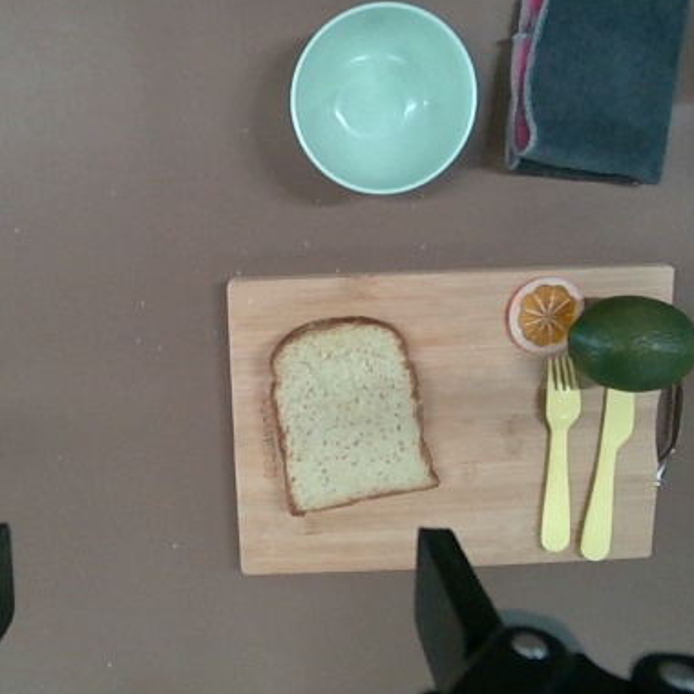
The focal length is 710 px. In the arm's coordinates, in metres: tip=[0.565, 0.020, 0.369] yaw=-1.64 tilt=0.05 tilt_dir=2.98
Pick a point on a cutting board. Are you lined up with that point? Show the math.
Cutting board: pixel (479, 382)
Where the gripper would land: (250, 291)
Offset right in the picture ≈ 0.172 m
Offset up in the picture ≈ -0.072 m
Picture right, in the arm's axes = (cos(yaw), sin(yaw)) = (cos(-1.64), sin(-1.64)) = (-0.069, -0.998)
Picture up, in the arm's axes = (-sin(yaw), cos(yaw)) = (0.998, -0.069)
Move = offset right × picture right + offset up × picture up = 0.172 × (-0.069, -0.998) + (-0.072) × (0.998, -0.069) = (-0.084, -0.167) m
Goal = tip + move = (0.565, 0.020) + (-0.084, -0.167) = (0.481, -0.147) m
Length of the move = √((-0.084)² + (-0.167)²) = 0.187 m
Lined up (within 0.02 m)? 0.187 ≥ 0.02, so no
